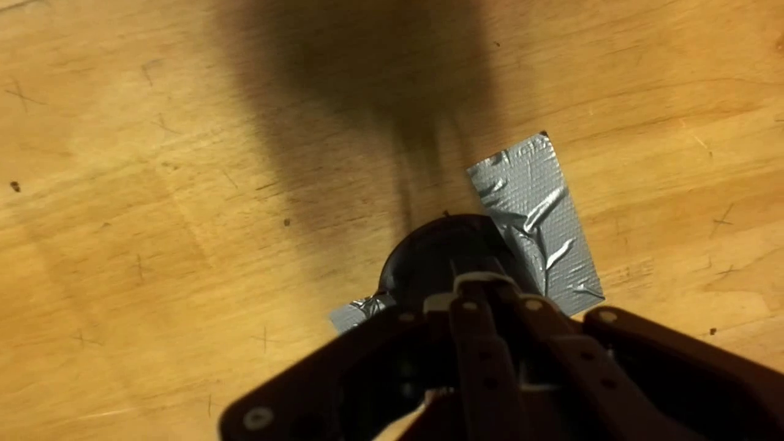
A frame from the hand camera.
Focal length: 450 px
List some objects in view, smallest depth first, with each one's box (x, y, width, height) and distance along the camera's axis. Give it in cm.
black round object: [377, 214, 153, 97], 25.0 cm
silver duct tape: [467, 132, 137, 183], 25.9 cm

